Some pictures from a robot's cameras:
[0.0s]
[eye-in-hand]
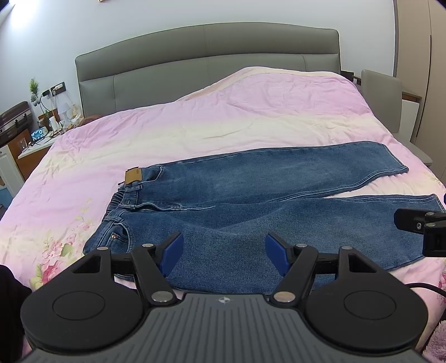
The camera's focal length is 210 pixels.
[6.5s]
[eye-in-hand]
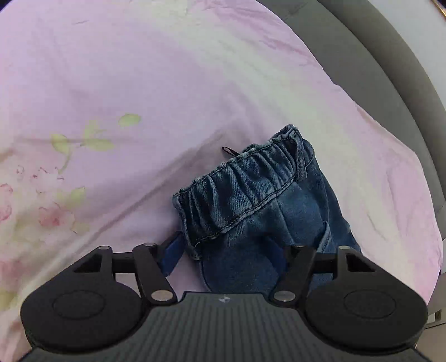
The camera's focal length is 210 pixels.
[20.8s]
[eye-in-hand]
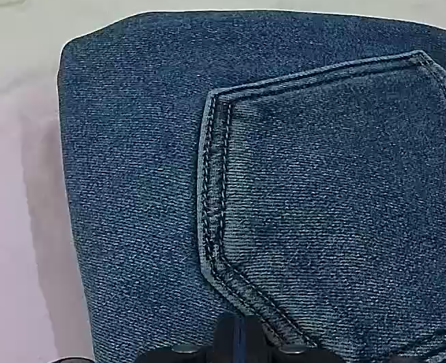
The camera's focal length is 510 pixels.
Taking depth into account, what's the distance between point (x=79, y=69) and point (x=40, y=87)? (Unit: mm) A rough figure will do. 50
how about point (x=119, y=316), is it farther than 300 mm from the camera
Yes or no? no
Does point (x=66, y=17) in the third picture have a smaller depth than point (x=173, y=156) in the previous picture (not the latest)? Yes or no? no
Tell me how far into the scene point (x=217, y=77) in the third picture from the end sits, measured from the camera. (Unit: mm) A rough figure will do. 1124
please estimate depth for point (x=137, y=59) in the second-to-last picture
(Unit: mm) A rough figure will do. 216
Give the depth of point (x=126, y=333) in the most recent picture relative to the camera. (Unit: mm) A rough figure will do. 155
